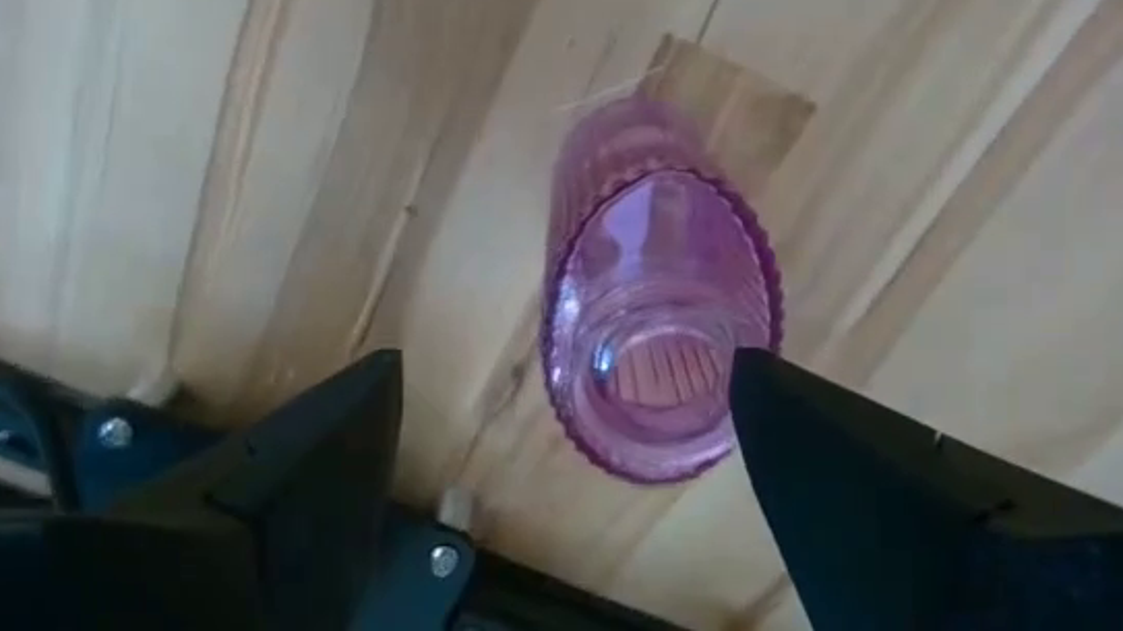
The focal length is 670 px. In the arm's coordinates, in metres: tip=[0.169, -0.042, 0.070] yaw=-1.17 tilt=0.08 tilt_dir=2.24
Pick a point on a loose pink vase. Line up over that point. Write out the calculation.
Loose pink vase: at (662, 325)
Spot straight below the gripper: (577, 349)
Offset right in the image ≈ 0.015 m
Offset up in the image ≈ 0.005 m
Image right, in the arm's axes = (cos(yaw), sin(yaw)) = (cos(-1.17), sin(-1.17)) = (0.390, -0.921)
Image up, in the arm's axes = (-sin(yaw), cos(yaw)) = (0.921, 0.390)
Move = offset right · image right + offset up · image up = 0.015 · (0.390, -0.921) + 0.005 · (0.921, 0.390) = (0.010, -0.012) m
Goal = tip + move = (0.169, -0.042) + (0.010, -0.012) = (0.179, -0.054) m
Distance to move = √(0.010² + (-0.012)²) = 0.016 m
Lined up already (within 0.02 m)? 0.016 < 0.02, so yes
